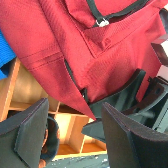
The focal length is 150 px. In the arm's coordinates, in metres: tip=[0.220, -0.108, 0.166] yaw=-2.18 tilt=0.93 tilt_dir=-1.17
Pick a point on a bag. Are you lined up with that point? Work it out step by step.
Bag: at (63, 42)
Spot straight below the gripper: (26, 85)
Offset right in the image ≈ 0.018 m
Offset up in the image ≈ 0.067 m
Image right, in the arm's axes = (cos(yaw), sin(yaw)) = (cos(-2.18), sin(-2.18)) = (-0.572, -0.820)
Image up, in the arm's axes = (-sin(yaw), cos(yaw)) = (0.820, -0.572)
Move = offset right × image right + offset up × image up = 0.018 × (-0.572, -0.820) + 0.067 × (0.820, -0.572) = (0.045, -0.053) m
New position = tip + move = (0.220, -0.108) + (0.045, -0.053) = (0.265, -0.161) m
Distance to move = √(0.045² + (-0.053)²) = 0.070 m
Lined up (within 0.02 m)? 0.070 ≥ 0.02, so no
